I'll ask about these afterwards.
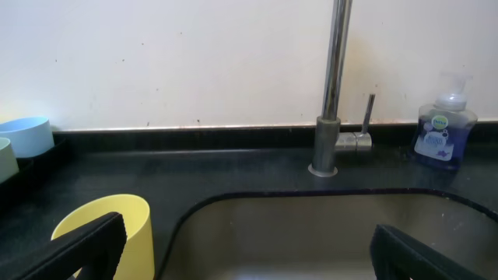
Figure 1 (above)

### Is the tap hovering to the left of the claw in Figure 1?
No

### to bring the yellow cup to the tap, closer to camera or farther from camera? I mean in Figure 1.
Farther

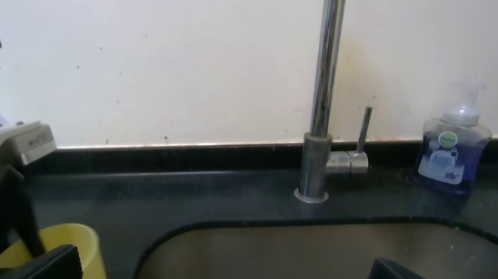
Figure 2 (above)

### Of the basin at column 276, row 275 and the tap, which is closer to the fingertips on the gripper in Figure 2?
The basin

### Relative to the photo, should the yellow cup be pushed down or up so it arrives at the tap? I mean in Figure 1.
Up

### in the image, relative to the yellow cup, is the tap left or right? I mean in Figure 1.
Right

